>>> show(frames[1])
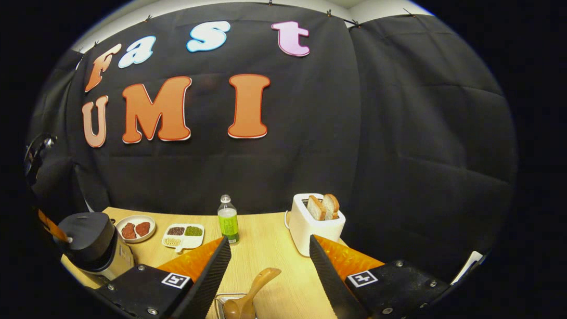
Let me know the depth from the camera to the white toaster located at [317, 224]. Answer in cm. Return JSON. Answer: {"result_cm": 39.6}
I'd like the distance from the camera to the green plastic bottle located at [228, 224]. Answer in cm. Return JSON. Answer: {"result_cm": 44.4}
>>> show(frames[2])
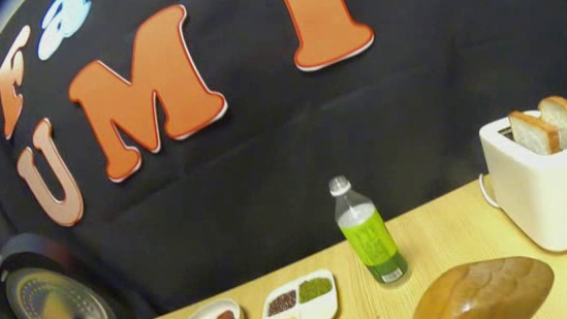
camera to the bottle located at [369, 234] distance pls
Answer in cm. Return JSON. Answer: {"result_cm": 42.9}
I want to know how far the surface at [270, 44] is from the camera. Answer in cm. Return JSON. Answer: {"result_cm": 62.1}
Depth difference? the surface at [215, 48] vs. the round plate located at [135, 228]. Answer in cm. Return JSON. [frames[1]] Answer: {"result_cm": 10.6}
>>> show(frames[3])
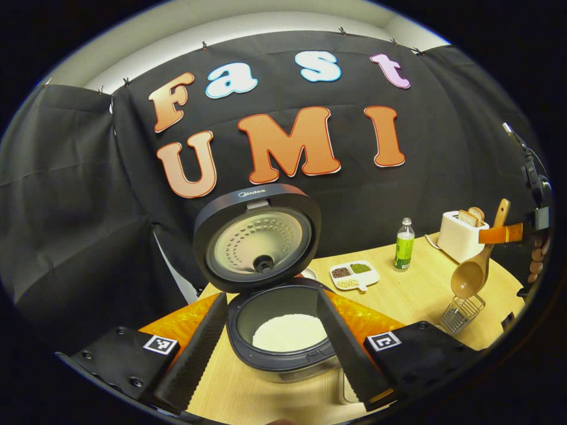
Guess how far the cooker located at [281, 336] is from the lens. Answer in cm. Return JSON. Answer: {"result_cm": 32.9}
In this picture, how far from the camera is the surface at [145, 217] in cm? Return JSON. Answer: {"result_cm": 81.3}
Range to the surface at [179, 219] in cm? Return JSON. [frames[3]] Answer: {"result_cm": 87.2}
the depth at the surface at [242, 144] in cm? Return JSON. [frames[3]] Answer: {"result_cm": 67.9}
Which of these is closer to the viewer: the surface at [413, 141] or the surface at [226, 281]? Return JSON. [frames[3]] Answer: {"result": "surface at [226, 281]"}
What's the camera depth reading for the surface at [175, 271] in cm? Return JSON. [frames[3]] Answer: {"result_cm": 97.1}
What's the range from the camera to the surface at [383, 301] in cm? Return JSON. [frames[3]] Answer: {"result_cm": 43.7}
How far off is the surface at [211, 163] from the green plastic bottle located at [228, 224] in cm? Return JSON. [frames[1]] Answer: {"result_cm": 31.5}
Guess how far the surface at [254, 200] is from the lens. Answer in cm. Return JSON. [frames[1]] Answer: {"result_cm": 72.7}
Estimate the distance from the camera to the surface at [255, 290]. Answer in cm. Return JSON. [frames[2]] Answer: {"result_cm": 69.2}
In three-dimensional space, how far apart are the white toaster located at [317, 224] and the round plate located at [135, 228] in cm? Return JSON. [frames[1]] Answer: {"result_cm": 69.5}
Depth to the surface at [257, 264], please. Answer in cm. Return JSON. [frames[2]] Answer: {"result_cm": 77.3}
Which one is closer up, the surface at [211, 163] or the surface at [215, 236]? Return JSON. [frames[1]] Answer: {"result": "surface at [215, 236]"}
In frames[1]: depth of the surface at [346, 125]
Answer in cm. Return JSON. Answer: {"result_cm": 75.1}
